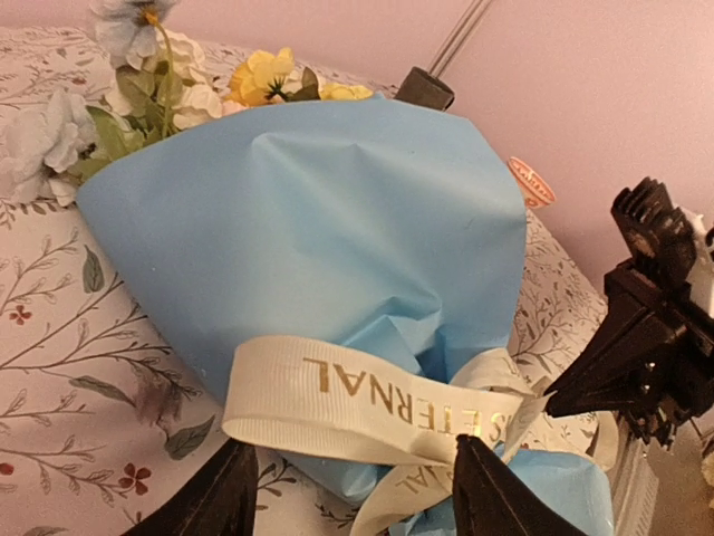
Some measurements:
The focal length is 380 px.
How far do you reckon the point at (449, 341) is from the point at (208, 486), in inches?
6.3

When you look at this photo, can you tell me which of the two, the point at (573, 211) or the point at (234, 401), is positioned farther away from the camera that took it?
point at (573, 211)

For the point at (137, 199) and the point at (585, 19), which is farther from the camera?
point at (585, 19)

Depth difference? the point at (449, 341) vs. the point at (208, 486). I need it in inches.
5.4

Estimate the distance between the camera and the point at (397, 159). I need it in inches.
7.0

